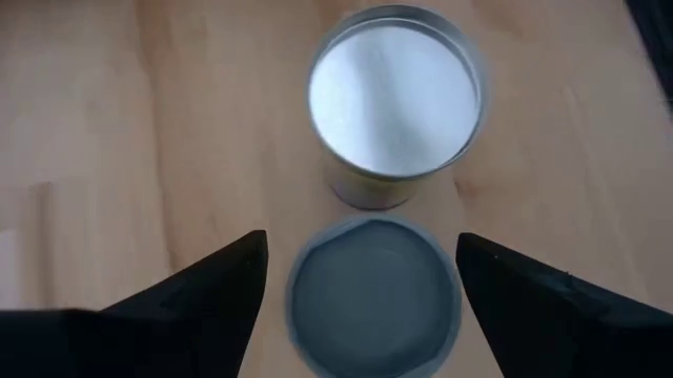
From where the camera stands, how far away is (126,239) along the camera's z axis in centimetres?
21.3

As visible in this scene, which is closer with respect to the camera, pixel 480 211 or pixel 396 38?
pixel 396 38

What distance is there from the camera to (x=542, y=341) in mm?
72

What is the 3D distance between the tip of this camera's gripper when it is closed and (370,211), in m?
0.105

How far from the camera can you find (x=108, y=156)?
22.3 cm

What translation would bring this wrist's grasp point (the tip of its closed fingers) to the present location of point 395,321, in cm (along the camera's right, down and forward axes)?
(1.1, 3.0, 1.8)

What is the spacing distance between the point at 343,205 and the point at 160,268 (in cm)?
12.0

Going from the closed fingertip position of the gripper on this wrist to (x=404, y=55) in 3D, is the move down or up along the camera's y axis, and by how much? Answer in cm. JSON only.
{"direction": "up", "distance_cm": 7.1}

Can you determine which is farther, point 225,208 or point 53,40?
point 53,40

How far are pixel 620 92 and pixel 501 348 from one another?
23.5 cm

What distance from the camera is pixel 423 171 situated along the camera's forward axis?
0.392 feet

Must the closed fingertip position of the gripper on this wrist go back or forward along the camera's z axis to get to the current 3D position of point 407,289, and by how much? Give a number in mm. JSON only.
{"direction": "forward", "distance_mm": 21}

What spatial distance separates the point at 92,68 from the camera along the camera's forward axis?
0.771ft

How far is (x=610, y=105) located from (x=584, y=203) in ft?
0.236

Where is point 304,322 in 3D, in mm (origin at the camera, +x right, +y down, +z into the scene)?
(-13, 48, 126)

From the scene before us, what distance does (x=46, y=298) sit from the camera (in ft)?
0.677

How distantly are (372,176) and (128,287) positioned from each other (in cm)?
17.6

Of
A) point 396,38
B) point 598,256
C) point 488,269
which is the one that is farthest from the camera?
point 598,256

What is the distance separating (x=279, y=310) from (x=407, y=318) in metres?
0.103

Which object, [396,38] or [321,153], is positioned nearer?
[396,38]

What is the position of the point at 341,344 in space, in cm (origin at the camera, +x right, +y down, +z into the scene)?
(0.1, 5.7, 12.6)

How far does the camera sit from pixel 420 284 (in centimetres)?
13.1

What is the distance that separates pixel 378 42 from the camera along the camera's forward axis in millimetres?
130

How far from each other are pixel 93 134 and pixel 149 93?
4.6 cm

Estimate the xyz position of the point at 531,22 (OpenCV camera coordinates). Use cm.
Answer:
(13.7, -12.1, 24.0)

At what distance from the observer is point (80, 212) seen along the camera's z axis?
216 mm

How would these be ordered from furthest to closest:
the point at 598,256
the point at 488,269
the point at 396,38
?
1. the point at 598,256
2. the point at 396,38
3. the point at 488,269
